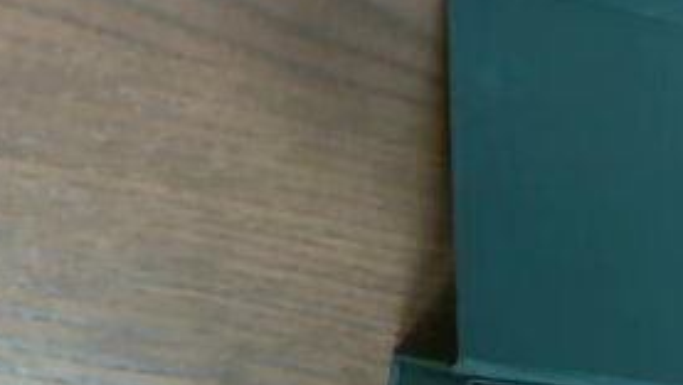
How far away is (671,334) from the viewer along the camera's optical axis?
0.27 meters

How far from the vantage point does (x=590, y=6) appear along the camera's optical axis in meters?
0.35

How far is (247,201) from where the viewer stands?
0.32 meters

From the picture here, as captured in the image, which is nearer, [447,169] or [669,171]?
[669,171]

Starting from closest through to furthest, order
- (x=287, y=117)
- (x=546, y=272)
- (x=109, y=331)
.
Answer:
(x=546, y=272) → (x=109, y=331) → (x=287, y=117)

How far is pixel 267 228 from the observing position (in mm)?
319

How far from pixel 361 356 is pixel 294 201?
0.07 m

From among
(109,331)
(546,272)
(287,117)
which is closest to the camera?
(546,272)

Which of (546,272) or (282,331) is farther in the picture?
(282,331)

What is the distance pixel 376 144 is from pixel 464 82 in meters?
0.05

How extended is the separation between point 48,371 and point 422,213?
0.16 meters

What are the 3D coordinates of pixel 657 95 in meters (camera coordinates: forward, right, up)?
(0.329, 0.131, 0.040)

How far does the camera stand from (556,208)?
0.28m

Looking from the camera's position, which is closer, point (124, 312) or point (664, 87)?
point (124, 312)

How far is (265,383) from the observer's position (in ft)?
1.02

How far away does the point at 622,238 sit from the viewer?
0.927 feet

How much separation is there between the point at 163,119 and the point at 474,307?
0.470ft

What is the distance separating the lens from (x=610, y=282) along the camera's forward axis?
270mm

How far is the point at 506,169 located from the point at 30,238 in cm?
17.7

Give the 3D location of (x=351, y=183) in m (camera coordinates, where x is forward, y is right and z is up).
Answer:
(0.327, 0.004, 0.003)

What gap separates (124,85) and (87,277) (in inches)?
2.94

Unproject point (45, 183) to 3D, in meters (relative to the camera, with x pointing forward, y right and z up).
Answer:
(0.306, -0.110, 0.002)

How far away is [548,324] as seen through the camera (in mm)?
255
